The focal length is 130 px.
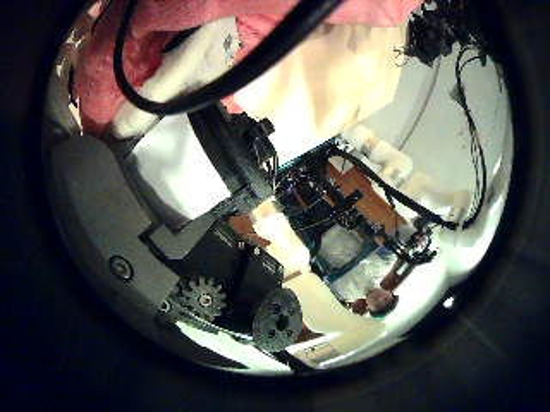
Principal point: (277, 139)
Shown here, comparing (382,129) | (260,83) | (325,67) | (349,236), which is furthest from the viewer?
(382,129)

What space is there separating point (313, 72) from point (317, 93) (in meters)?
0.05

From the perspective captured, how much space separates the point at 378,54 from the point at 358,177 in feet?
5.26

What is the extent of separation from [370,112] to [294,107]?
41.1cm

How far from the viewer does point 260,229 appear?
0.962 ft

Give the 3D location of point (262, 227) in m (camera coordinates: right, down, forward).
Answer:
(-0.038, 0.228, 0.293)

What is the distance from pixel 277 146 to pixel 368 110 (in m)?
0.42

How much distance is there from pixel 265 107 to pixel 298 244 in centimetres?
33.1

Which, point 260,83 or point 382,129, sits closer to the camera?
point 260,83

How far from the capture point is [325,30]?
19.7 cm

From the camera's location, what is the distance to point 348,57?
0.26 metres

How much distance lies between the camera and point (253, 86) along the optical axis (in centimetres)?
21.6

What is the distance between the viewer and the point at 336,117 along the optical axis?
38.2 centimetres

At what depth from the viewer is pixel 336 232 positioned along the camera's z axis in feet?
2.26

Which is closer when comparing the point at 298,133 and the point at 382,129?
the point at 298,133

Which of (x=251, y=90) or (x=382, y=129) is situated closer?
(x=251, y=90)

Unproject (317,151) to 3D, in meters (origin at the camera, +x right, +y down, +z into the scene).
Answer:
(0.172, 0.055, 0.544)

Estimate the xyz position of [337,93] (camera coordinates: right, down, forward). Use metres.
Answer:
(0.164, -0.123, 0.320)

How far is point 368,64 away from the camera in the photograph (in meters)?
0.30

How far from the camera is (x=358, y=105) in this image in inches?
15.82

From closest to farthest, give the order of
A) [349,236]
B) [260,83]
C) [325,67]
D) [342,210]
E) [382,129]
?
[260,83]
[325,67]
[342,210]
[349,236]
[382,129]

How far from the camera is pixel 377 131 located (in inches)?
46.05

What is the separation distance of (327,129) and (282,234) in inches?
12.89
